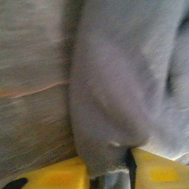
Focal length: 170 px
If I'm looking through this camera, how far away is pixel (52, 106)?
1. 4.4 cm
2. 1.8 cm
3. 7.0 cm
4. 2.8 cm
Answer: 3. 7.0 cm
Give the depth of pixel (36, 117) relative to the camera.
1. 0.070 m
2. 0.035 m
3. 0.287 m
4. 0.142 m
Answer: 1. 0.070 m
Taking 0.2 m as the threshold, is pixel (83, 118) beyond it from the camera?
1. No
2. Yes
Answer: 1. No
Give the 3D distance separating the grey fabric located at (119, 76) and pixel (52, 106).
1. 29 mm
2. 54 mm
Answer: 1. 29 mm
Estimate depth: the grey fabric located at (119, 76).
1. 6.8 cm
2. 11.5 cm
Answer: 1. 6.8 cm
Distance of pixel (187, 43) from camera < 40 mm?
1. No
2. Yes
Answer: 1. No
